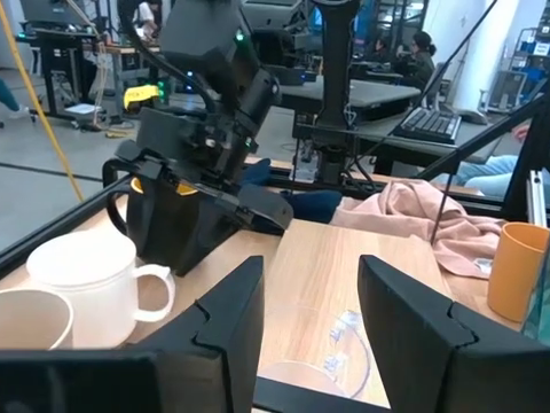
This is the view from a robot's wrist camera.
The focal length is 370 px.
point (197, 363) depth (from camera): 46 mm
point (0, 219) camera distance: 2317 mm
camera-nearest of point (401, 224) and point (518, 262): point (518, 262)
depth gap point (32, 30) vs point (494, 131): 3174 mm
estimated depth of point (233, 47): 289 mm
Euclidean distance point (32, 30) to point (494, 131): 4643 mm
